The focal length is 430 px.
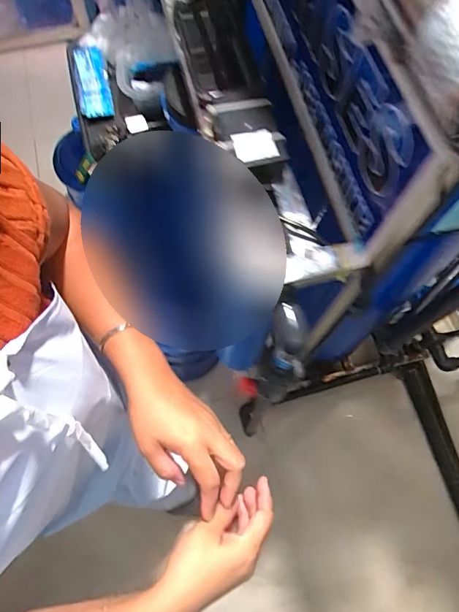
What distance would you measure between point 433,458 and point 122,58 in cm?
144.6

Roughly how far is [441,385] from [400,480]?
0.36m

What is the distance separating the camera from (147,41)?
2.686ft

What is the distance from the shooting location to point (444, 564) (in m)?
1.26

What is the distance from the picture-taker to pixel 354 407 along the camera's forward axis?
1493mm

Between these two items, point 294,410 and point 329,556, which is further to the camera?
point 294,410

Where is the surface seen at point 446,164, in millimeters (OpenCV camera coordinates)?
(152, -99, 297)

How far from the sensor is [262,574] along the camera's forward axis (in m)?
1.25

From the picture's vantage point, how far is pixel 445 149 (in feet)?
0.94

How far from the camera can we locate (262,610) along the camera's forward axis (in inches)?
49.64

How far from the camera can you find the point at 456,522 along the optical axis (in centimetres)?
131.4

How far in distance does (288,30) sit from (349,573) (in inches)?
55.74

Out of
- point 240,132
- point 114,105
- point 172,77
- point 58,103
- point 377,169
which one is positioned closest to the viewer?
point 377,169

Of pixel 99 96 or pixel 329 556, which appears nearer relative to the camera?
pixel 99 96

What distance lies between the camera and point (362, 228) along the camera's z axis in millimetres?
418

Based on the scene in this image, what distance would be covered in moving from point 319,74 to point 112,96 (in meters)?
0.51

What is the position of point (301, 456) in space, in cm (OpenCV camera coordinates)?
(24.9, 52.1, 146.9)

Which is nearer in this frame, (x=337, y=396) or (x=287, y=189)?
(x=287, y=189)

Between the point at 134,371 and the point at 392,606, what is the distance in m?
1.30

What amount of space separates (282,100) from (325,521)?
1292 millimetres

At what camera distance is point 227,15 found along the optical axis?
0.77m

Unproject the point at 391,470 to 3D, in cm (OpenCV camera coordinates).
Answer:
(53.9, 54.8, 141.5)

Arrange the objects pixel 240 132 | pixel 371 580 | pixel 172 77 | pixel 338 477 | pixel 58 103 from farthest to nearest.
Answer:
pixel 58 103 > pixel 338 477 > pixel 371 580 > pixel 172 77 > pixel 240 132
